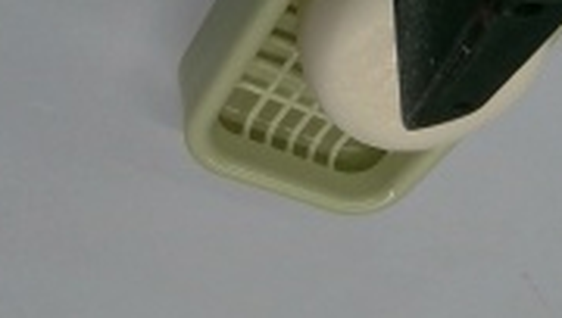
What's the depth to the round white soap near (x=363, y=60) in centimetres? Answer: 17.5 cm
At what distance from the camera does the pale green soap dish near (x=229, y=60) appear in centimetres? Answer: 19.5 cm
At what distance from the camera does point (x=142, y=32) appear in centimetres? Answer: 22.1 cm
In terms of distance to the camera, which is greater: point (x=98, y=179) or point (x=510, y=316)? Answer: Point (x=510, y=316)
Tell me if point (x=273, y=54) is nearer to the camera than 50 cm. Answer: Yes
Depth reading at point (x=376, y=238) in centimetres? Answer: 31.1 cm
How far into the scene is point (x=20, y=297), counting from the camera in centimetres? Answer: 31.1 cm
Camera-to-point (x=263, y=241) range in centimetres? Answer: 30.3 cm
